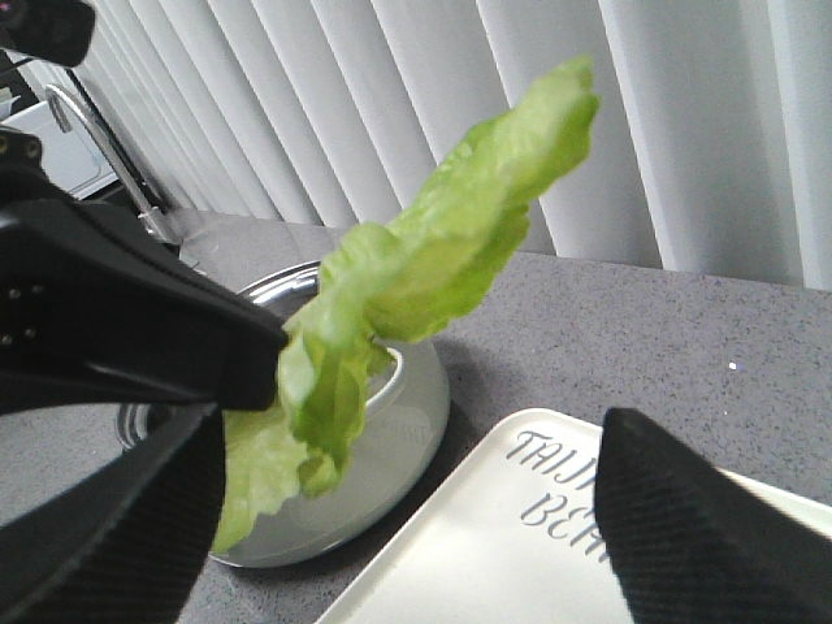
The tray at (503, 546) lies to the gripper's right.
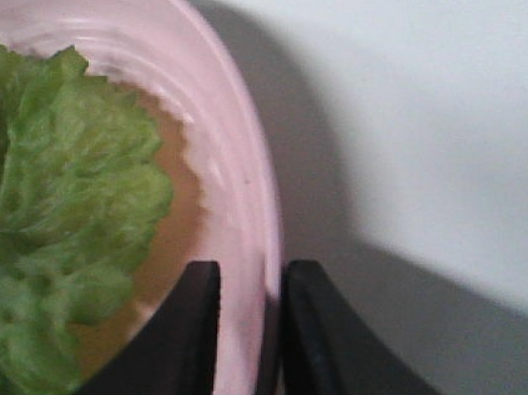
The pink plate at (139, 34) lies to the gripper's left.
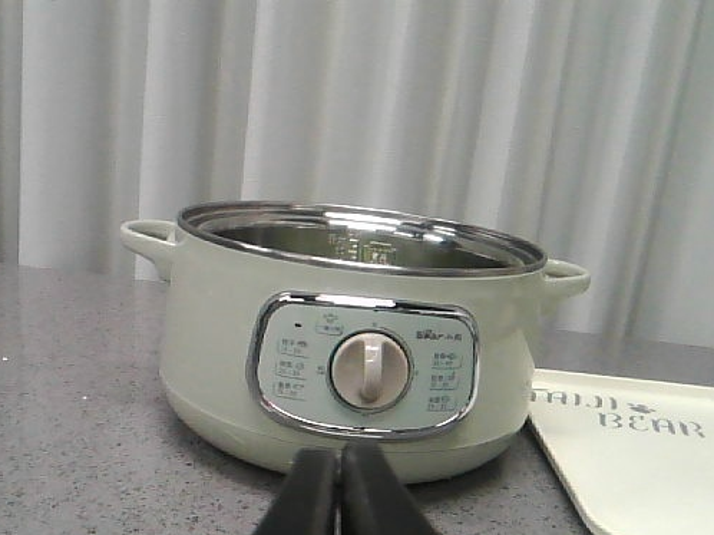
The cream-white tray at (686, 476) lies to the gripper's right.
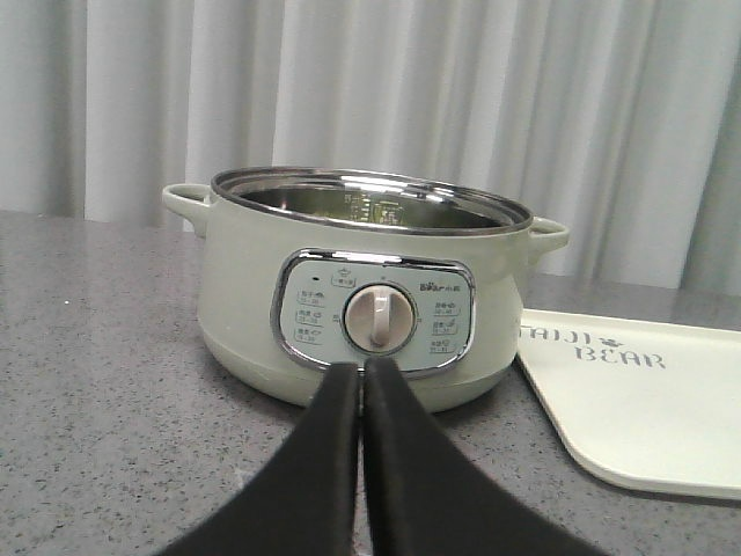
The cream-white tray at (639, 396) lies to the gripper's right.
